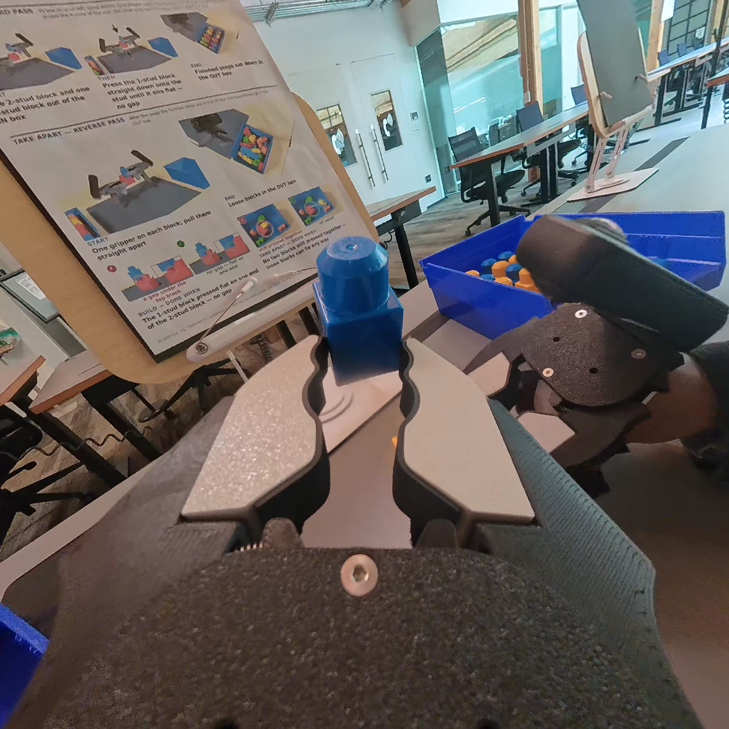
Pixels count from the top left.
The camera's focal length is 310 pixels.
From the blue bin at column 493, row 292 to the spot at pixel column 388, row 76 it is 642.1 centimetres.
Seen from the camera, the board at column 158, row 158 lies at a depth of 30.1 centimetres.
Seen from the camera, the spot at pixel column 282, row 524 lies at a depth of 5.9 centimetres.
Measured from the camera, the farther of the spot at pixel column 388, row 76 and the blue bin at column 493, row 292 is the spot at pixel column 388, row 76.
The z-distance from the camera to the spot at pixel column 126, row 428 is 162.5 centimetres.
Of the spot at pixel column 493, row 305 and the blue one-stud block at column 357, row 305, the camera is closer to the blue one-stud block at column 357, row 305.
